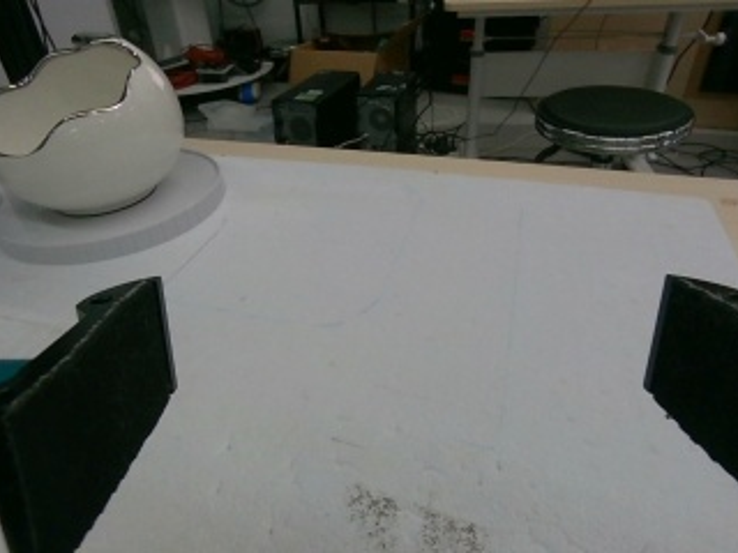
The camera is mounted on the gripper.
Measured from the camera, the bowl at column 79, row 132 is 0.294 meters away.
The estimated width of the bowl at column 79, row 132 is 0.122 meters.
